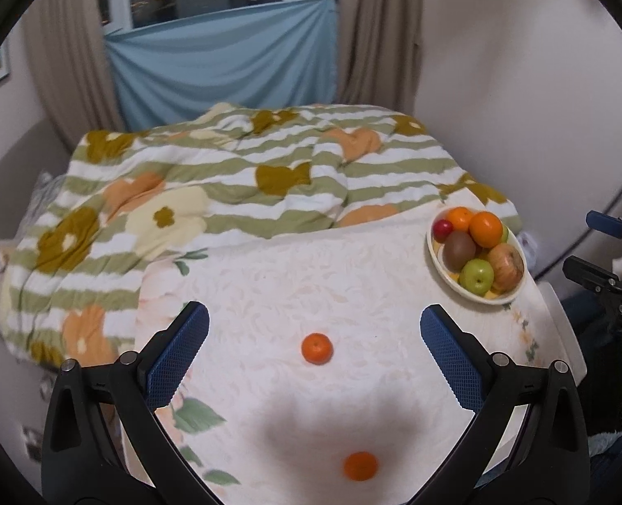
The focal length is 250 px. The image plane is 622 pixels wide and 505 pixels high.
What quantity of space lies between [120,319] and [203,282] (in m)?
0.362

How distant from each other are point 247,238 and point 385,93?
1.258 meters

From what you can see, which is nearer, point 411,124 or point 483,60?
point 483,60

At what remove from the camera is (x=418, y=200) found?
644 mm

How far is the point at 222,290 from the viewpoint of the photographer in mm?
342

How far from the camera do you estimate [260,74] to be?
3.738ft

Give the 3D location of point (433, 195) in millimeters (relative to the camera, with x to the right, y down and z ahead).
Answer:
(352, -160, 652)

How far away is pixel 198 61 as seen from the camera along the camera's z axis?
3.193 feet

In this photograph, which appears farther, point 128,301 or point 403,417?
point 128,301

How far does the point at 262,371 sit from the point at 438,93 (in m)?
1.354

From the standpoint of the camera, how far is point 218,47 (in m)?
0.944

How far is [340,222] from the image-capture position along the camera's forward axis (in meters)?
0.647

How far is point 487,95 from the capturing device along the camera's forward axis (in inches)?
27.03

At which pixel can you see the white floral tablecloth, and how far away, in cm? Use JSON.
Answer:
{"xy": [256, 292], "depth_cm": 34.1}

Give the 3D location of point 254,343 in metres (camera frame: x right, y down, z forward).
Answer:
(-0.071, 0.115, 0.298)

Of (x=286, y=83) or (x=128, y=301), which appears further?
(x=286, y=83)

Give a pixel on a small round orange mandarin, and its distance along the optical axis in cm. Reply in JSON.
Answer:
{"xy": [316, 348], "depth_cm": 26.9}

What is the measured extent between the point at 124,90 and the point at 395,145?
58.89 inches

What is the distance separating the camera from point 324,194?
0.641 metres
